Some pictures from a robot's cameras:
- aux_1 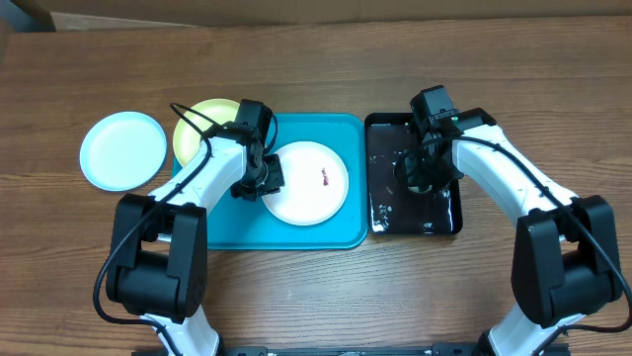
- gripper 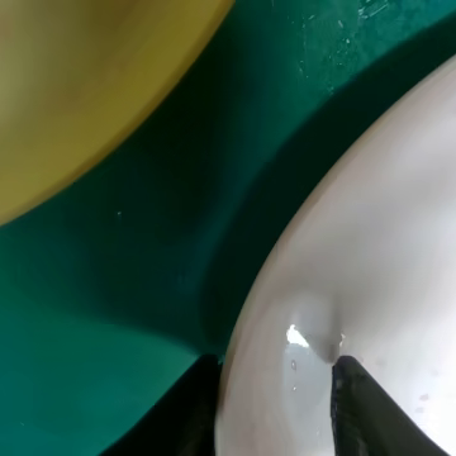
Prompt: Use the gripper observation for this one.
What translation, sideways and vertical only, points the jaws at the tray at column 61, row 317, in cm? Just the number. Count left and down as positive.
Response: +4.9, -1.2

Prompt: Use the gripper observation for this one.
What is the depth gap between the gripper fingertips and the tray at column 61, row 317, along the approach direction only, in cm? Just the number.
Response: 0.5

